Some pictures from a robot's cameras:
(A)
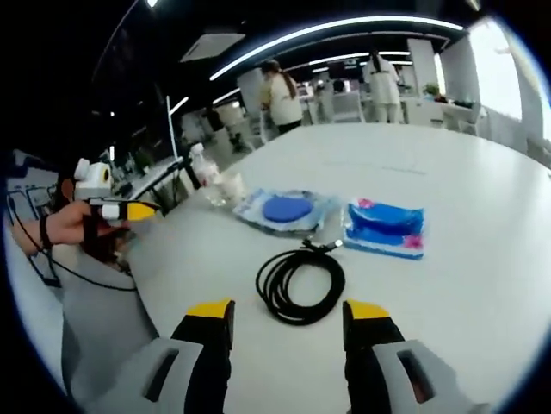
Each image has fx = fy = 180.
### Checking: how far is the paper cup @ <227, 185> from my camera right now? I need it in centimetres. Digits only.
39.0

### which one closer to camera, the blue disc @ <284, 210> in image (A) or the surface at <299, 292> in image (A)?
surface at <299, 292> in image (A)

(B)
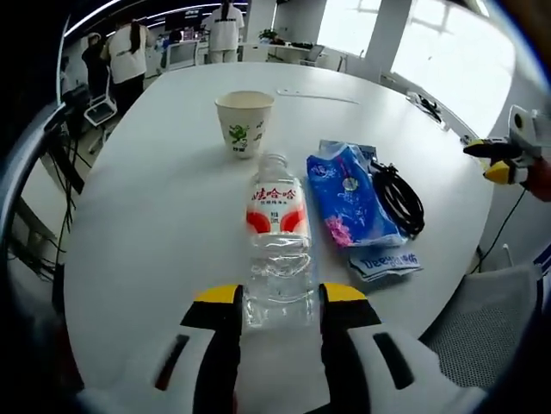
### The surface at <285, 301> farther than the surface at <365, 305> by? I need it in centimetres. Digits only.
2.4

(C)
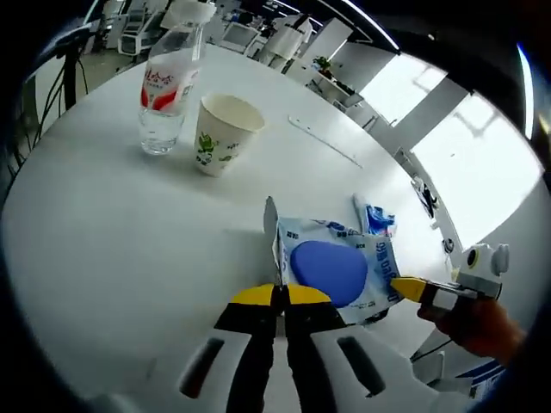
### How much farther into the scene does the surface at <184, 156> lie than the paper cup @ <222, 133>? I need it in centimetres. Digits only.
4.4

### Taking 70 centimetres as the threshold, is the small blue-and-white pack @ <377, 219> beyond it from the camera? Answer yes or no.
No.

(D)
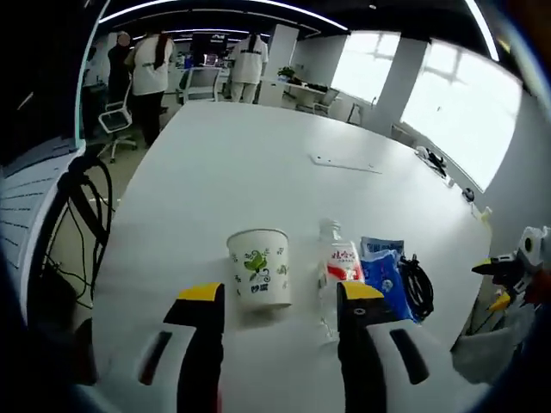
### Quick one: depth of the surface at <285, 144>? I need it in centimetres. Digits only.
52.4

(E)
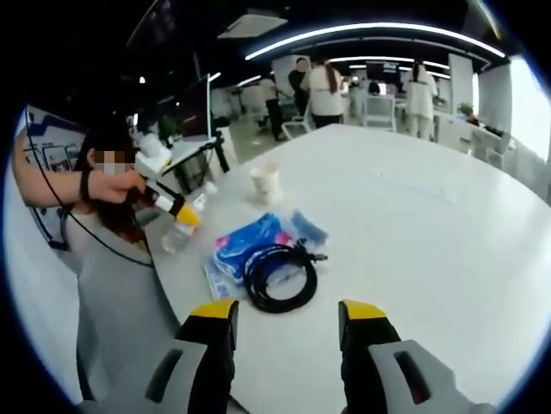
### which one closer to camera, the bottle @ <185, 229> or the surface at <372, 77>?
bottle @ <185, 229>

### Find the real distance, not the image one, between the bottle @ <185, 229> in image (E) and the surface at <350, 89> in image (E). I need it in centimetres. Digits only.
402.5

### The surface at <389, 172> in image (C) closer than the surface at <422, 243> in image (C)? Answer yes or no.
No.

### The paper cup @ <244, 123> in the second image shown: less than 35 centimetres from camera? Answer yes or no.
Yes.

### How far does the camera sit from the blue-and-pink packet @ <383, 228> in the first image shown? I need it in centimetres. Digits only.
24.7

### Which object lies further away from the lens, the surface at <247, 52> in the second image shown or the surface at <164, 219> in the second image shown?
surface at <247, 52> in the second image shown

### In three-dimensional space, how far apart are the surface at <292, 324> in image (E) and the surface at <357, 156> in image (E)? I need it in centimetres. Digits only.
58.1

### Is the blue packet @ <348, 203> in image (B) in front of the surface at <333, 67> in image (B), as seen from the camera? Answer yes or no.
Yes.

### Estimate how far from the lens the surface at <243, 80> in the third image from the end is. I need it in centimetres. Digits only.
44.4

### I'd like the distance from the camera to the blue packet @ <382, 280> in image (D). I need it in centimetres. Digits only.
21.7

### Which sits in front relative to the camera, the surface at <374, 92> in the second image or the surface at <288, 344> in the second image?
surface at <288, 344> in the second image

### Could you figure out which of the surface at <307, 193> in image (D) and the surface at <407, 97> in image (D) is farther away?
surface at <407, 97> in image (D)

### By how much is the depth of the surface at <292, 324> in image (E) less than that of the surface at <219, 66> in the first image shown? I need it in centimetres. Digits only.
300.7

